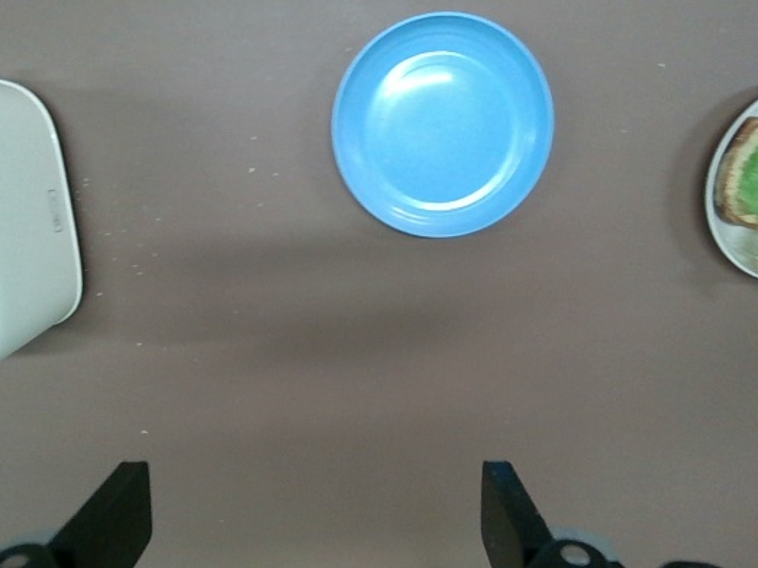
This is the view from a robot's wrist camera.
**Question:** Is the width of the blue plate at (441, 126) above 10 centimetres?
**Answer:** yes

